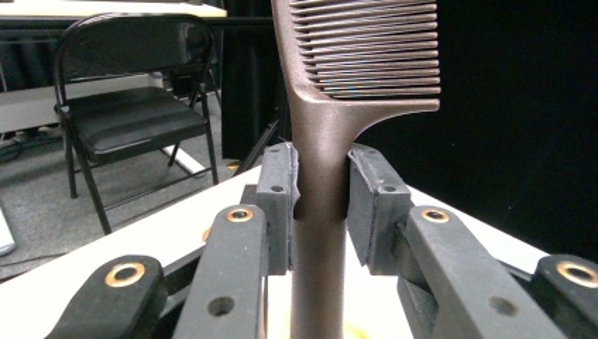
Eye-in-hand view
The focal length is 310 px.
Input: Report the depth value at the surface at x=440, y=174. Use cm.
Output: Roughly 101 cm.
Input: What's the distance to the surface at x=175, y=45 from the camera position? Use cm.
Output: Roughly 92 cm.
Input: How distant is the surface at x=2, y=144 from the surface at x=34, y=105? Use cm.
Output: Roughly 47 cm.
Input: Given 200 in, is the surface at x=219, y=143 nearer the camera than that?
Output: Yes.
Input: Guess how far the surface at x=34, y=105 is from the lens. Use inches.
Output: Roughly 48 in.
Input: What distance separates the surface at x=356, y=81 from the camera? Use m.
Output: Roughly 0.10 m.
